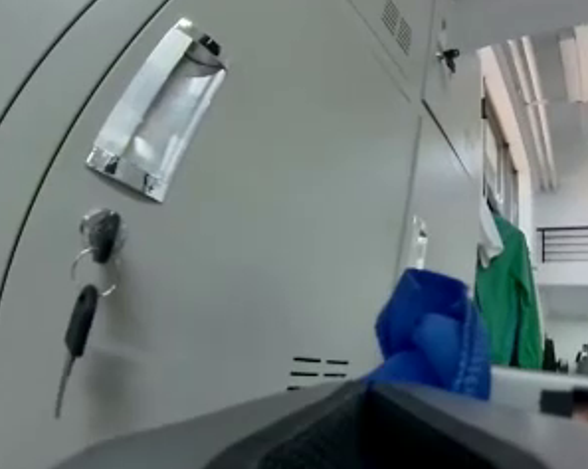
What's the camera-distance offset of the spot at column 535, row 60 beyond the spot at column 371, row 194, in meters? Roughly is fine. 2.74 m.
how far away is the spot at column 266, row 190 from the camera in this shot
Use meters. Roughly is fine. 0.20 m.
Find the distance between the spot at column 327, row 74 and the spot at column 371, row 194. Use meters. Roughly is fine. 0.12 m.
